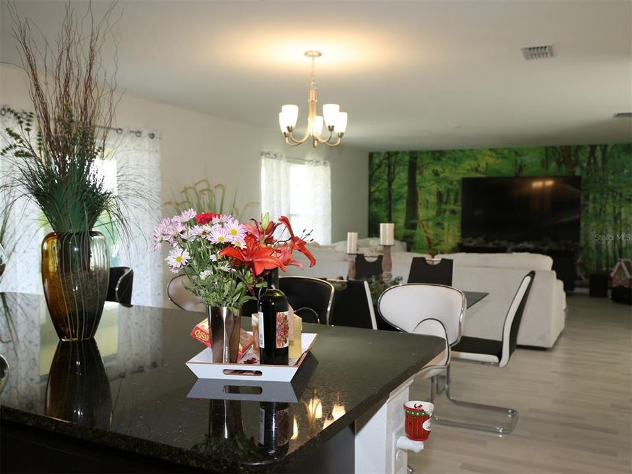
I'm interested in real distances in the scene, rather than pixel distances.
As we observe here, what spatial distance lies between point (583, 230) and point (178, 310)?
29.5ft

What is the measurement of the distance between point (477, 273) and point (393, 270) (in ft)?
2.60

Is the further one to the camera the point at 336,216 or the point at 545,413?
the point at 336,216

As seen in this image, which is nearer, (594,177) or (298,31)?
(298,31)

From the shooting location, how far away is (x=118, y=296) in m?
3.62

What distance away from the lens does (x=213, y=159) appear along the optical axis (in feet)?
23.7

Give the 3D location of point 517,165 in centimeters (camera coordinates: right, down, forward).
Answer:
(347, -124, 1039)

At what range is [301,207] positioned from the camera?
935cm

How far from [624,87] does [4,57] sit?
16.8ft

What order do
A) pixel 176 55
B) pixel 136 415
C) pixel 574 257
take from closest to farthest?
pixel 136 415 < pixel 176 55 < pixel 574 257

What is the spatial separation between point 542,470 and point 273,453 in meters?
2.36

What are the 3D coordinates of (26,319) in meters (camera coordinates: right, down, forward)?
(-1.08, 0.31, 2.24)

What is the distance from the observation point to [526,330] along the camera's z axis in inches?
219

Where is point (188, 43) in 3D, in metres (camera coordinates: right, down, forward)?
(-0.85, -1.29, 4.01)

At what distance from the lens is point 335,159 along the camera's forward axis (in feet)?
33.3

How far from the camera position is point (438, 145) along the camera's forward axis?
1020 cm

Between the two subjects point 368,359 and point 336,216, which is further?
point 336,216

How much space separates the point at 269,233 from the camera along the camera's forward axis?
5.08 ft

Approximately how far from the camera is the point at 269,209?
26.7ft

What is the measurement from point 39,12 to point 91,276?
2.39 meters

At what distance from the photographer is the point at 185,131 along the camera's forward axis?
6754mm

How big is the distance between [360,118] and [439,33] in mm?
3414

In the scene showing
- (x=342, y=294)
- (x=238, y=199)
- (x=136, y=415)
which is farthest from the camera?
(x=238, y=199)
